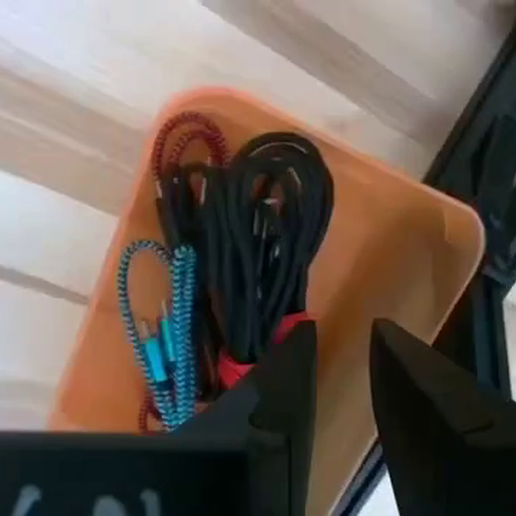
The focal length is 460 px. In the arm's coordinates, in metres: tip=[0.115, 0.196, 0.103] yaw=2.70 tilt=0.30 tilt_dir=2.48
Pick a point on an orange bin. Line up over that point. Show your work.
Orange bin: pixel (400, 251)
Spot straight below the gripper: (270, 230)
Gap right in the image ≈ 0.074 m
Gap up in the image ≈ -0.031 m
Image right, in the arm's axes = (cos(yaw), sin(yaw)) = (cos(2.70), sin(2.70)) = (-0.904, 0.427)
Image up, in the arm's axes = (-sin(yaw), cos(yaw)) = (-0.427, -0.904)
Move = gap right · image right + gap up · image up = 0.074 · (-0.904, 0.427) + (-0.031) · (-0.427, -0.904) = (-0.054, 0.060) m
New position = tip + move = (0.115, 0.196) + (-0.054, 0.060) = (0.061, 0.256) m
Distance to move = √((-0.054)² + 0.060²) = 0.081 m
Already lined up (within 0.02 m)? 0.081 ≥ 0.02, so no
